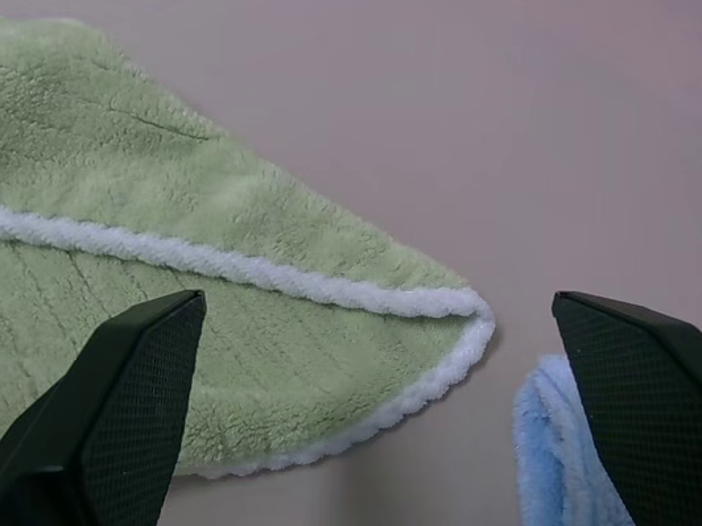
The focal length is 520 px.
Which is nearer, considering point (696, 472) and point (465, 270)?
point (696, 472)

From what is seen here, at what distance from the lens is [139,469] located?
6.9 cm

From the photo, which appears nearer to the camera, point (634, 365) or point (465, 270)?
point (634, 365)

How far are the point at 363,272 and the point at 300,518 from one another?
7.1 cm

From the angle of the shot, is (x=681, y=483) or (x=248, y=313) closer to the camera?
(x=681, y=483)

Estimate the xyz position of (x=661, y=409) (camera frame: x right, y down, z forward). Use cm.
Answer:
(4.2, 2.0, 7.2)

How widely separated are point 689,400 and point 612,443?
20 mm

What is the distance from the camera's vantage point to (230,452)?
0.125 metres

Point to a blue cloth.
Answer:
[575, 467]

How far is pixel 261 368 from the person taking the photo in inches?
5.55

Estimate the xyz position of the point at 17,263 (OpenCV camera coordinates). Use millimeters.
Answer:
(-91, 0, 136)

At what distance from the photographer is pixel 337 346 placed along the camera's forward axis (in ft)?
0.499

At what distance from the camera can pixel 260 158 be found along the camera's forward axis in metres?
0.176

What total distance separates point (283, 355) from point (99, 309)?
0.051 metres

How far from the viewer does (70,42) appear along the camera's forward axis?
6.13 inches

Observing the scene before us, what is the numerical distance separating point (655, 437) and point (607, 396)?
1.2cm

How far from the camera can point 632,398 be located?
79 millimetres

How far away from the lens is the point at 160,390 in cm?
7.7
